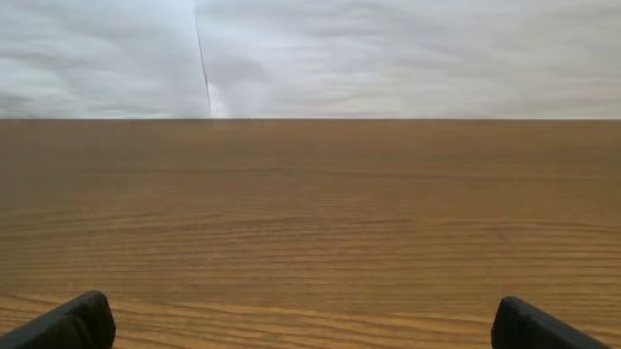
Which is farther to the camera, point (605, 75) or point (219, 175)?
point (605, 75)

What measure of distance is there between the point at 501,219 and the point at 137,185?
416 mm

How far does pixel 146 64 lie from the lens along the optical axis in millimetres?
622

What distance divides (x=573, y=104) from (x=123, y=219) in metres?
0.636

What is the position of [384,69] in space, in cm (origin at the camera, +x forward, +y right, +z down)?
(59.3, 10.9, -15.5)

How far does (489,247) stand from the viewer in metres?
0.366

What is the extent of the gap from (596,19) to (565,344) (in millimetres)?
612

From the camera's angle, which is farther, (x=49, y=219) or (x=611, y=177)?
(x=611, y=177)

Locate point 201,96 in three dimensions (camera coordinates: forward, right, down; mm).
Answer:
(641, -177, -125)

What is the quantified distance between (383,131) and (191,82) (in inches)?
12.22

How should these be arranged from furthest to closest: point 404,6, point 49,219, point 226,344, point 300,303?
point 404,6, point 49,219, point 300,303, point 226,344

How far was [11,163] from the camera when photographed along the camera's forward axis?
546mm

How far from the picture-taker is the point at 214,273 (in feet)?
1.135

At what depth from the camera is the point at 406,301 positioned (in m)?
0.312

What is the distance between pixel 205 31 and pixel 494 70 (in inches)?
16.69

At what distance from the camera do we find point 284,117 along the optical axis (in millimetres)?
647

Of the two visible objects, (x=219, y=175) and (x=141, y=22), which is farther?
(x=141, y=22)

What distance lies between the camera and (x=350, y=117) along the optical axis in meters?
0.637

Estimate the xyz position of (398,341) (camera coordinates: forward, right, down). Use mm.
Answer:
(280, 64, 121)

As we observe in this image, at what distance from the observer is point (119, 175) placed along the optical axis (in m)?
0.506

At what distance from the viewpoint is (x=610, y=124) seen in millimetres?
585

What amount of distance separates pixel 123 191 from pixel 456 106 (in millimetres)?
488

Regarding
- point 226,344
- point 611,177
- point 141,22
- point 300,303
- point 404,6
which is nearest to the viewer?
point 226,344
